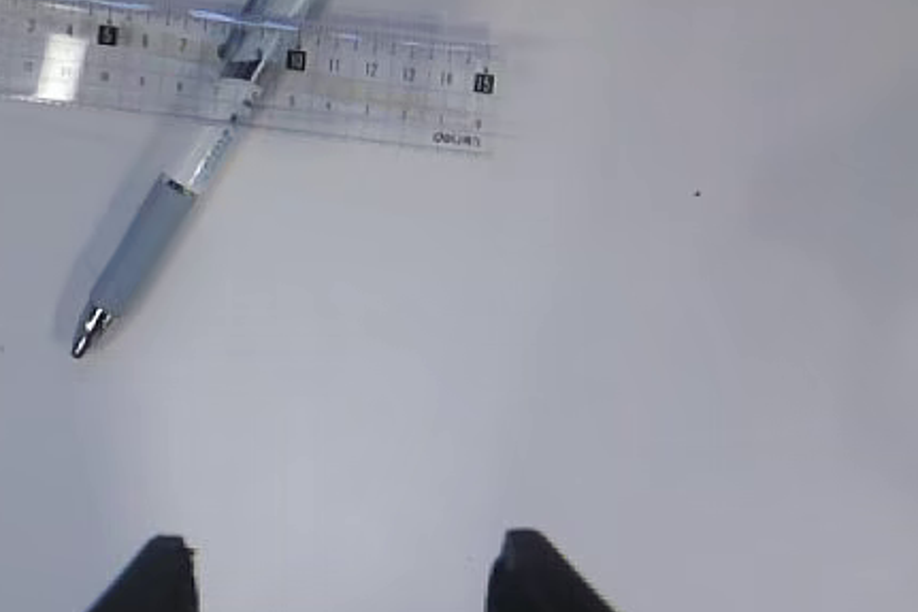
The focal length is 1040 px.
Prompt: A list of the two items meant to run from right to left was accidentally written left to right. Which item heads that mistaken list, the pen located at x=214, y=133 or the ruler located at x=388, y=86?
Response: the pen

Prompt: From the camera's view, to catch the pen located at x=214, y=133 before it topples sideways into the ruler located at x=388, y=86, put the support on its right or left side?
Response: right

